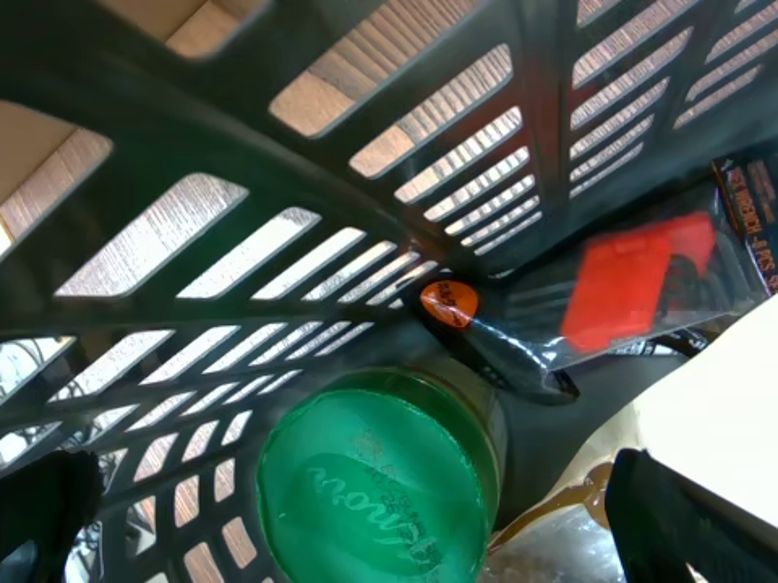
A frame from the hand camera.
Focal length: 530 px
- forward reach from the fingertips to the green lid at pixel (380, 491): 29 mm
